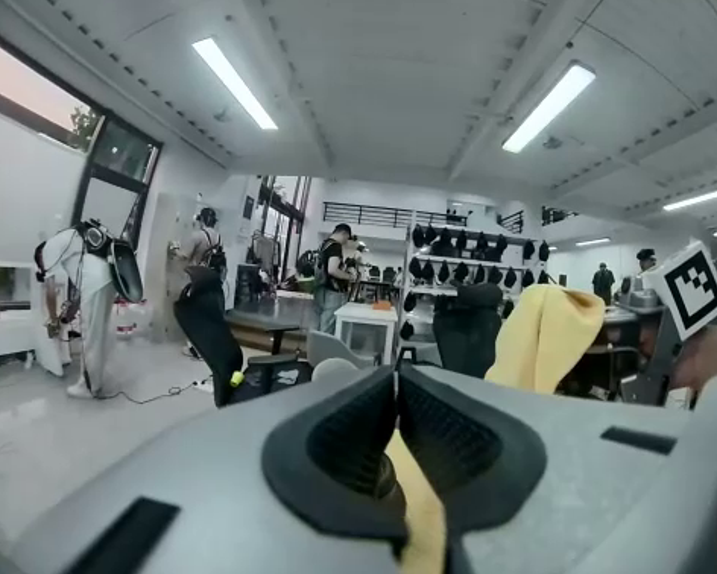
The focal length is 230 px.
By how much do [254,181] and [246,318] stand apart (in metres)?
2.865

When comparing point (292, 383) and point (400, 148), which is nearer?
point (292, 383)

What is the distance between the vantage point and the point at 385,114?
207.2 cm

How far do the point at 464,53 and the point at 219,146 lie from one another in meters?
3.731

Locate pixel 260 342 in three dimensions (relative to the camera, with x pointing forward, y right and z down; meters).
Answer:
(3.011, -1.300, 0.746)

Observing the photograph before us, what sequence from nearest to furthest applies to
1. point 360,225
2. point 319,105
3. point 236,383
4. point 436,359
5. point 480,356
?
point 480,356 < point 236,383 < point 436,359 < point 319,105 < point 360,225

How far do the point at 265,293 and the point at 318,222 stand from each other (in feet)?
7.639

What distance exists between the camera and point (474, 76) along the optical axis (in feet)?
4.202

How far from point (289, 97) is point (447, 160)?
2.253 m

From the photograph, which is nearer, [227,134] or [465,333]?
[465,333]

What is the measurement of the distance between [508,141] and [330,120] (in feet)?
6.568

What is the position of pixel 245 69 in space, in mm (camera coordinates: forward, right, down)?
(1517, -1159, -1962)

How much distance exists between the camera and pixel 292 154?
3.255 metres

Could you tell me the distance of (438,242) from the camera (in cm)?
276.2

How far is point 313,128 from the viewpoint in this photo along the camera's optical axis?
2367mm

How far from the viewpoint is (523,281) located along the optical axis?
2.654 m

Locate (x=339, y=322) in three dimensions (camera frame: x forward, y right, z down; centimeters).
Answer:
(220.9, -18.3, 34.0)

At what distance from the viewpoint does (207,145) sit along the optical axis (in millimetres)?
2919

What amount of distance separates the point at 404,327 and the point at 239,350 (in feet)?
6.039

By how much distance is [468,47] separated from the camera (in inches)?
40.07

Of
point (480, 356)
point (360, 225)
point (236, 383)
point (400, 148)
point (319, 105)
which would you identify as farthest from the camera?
point (360, 225)

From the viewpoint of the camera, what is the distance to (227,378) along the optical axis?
1.272m

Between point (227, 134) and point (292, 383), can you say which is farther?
point (227, 134)
